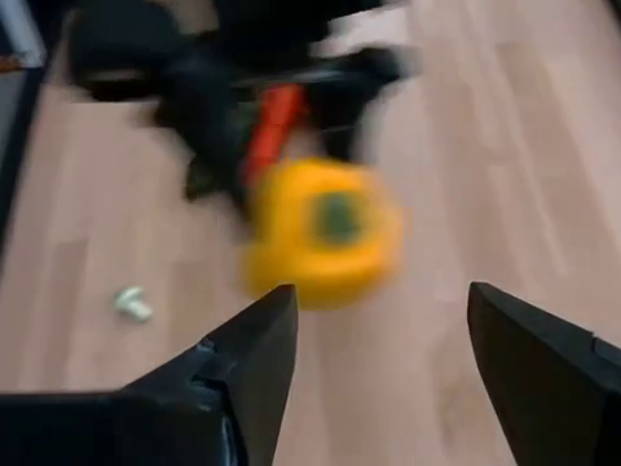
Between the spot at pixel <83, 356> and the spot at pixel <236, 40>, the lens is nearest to the spot at pixel <236, 40>.
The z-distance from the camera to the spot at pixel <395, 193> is 0.42 metres.
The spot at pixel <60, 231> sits 0.47 metres from the camera.
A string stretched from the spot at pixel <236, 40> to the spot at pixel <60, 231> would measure 0.36 metres.
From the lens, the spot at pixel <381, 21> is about 0.52 metres away.
